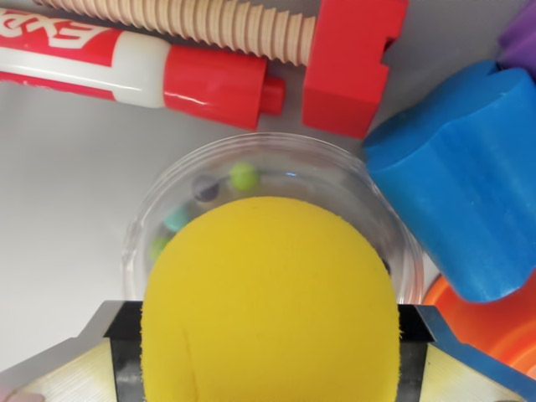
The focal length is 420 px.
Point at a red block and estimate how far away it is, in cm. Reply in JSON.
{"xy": [347, 73], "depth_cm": 8.6}
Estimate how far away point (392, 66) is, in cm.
11.4
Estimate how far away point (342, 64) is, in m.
0.09
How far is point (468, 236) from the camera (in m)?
0.09
